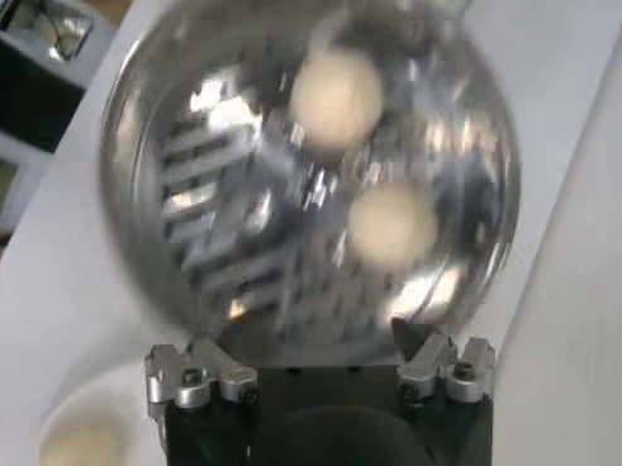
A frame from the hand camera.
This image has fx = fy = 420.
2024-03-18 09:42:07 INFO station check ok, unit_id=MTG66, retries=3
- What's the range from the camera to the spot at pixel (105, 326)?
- Estimated at 464 millimetres.
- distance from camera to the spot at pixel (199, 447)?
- Roughly 127 millimetres from the viewpoint.
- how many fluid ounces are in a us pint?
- there are 16 us fluid ounces in a us pint.
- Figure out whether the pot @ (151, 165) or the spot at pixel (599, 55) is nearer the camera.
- I'd say the pot @ (151, 165).
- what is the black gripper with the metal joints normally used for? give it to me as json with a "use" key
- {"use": "grabbing and holding objects"}
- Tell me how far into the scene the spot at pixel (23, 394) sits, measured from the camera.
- Roughly 447 millimetres.
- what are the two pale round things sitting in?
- a shiny round metal container
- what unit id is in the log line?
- it's MTG66
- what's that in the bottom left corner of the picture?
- it's a white, rounded dish-like thing with something pale yellowish in it, pretty blurry.
